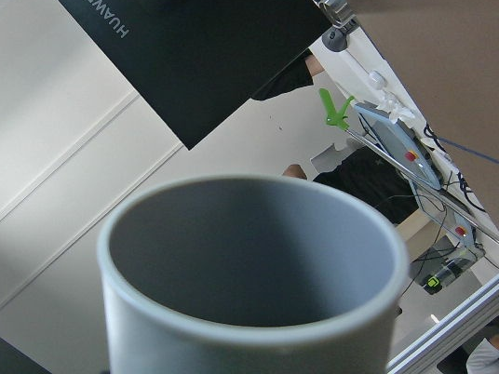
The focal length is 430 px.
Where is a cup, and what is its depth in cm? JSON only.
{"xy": [249, 300], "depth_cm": 15.1}
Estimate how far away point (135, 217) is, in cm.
12.5
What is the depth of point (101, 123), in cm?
264.6
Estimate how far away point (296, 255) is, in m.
0.142
